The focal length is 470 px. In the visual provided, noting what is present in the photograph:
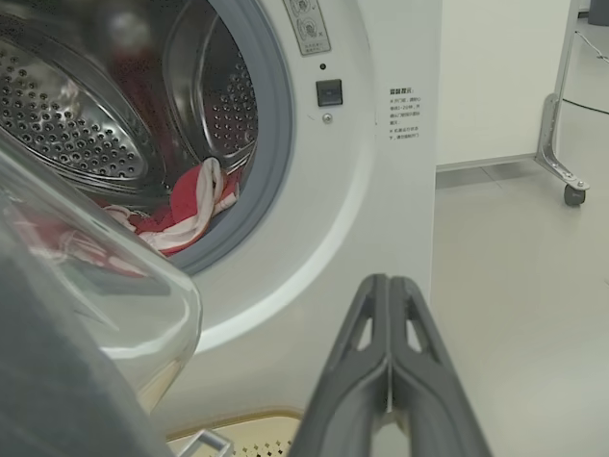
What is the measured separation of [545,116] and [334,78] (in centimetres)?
90.1

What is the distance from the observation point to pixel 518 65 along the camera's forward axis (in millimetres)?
982

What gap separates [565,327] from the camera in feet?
2.400

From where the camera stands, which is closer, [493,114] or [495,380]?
[495,380]

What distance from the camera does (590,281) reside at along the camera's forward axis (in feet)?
2.673

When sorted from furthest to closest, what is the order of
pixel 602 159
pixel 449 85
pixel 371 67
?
pixel 602 159 → pixel 449 85 → pixel 371 67

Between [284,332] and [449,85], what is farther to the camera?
[449,85]

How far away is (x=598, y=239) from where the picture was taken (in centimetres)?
91.5

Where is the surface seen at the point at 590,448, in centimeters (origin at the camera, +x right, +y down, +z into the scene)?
(36.1, 28.5, 55.9)

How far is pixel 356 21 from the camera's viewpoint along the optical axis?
351mm

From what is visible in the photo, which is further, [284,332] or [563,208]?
[563,208]

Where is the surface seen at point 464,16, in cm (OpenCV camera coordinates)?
(31.8, -42.7, 91.0)

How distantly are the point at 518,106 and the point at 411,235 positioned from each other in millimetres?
762

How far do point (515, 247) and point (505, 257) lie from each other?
0.141ft

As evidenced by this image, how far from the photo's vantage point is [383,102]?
380mm

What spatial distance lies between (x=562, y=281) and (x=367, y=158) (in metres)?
0.613

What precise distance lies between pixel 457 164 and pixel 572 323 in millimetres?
503

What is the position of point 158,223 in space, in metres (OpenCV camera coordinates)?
(-0.137, -0.004, 0.489)

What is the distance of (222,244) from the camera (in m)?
0.453

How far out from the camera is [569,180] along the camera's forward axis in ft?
3.360

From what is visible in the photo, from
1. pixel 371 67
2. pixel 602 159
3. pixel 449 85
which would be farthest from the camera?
pixel 602 159

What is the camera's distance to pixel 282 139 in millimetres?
403

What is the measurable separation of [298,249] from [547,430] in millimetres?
428
